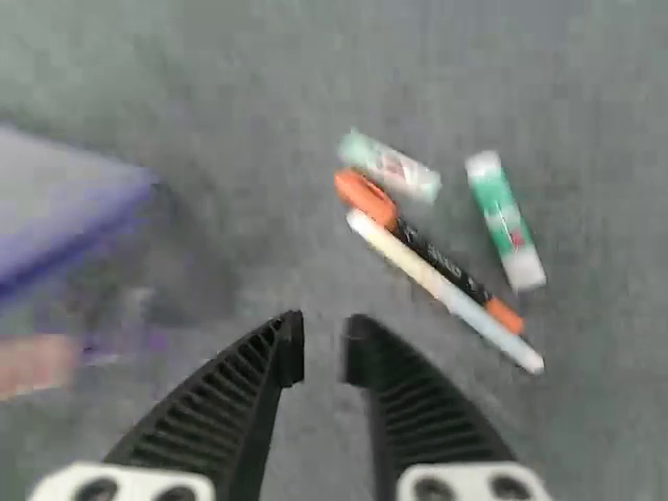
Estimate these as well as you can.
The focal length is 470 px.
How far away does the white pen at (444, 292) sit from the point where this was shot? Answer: Around 27.0 centimeters.
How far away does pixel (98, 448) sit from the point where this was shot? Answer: Around 24.8 centimeters.
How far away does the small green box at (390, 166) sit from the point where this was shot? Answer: Around 27.8 centimeters.
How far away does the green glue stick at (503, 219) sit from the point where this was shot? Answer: Around 26.8 centimeters.
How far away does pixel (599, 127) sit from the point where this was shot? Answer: Around 30.2 centimeters.
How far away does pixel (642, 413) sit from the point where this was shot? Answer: Around 27.8 centimeters.
